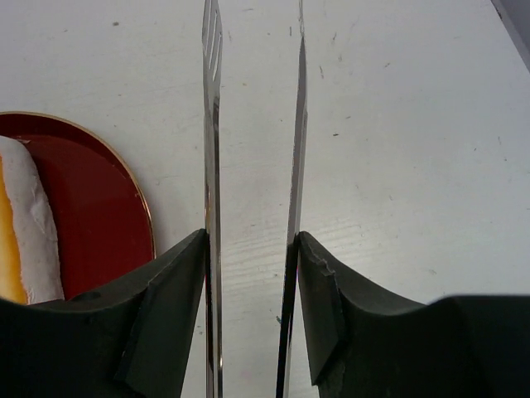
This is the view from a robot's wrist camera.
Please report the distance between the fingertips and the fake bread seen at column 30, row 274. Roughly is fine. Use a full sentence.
From the fingertips, the distance to the fake bread seen at column 30, row 274 comes to 19 cm.
